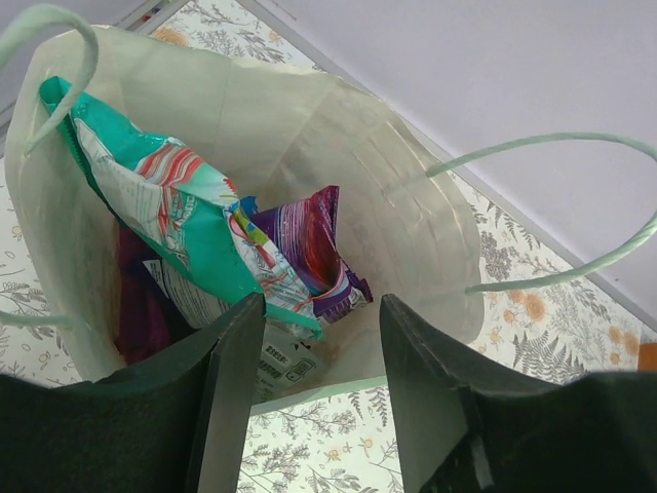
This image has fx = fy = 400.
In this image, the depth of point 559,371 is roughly 573 mm.
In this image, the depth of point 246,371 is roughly 119 mm.
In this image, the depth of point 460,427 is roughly 62 mm.
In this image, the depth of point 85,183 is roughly 214 mm.
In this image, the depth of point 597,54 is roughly 423 mm.
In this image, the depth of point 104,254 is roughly 254 mm.
